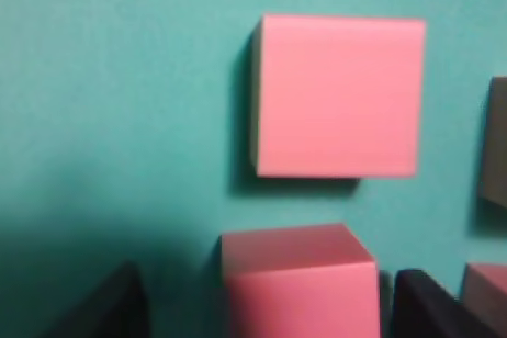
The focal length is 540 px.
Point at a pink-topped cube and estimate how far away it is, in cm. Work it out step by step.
Pixel: (300, 282)
Edges: (232, 325), (379, 314)
Apparent span = sqrt((379 - 232)**2 + (325 - 314)**2) = 147 px
Actual span ~ 2.9 cm
Distance from the camera = focal length * actual span / apparent span = 540 * 2.9 / 147 = 10.7 cm
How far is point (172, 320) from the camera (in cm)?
13.4
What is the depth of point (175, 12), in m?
0.126
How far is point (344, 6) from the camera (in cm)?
12.8
